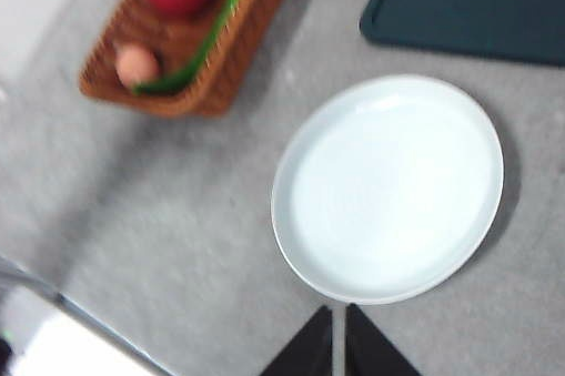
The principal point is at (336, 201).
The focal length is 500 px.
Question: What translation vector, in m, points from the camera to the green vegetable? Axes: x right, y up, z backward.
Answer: (-0.153, 0.118, -0.486)

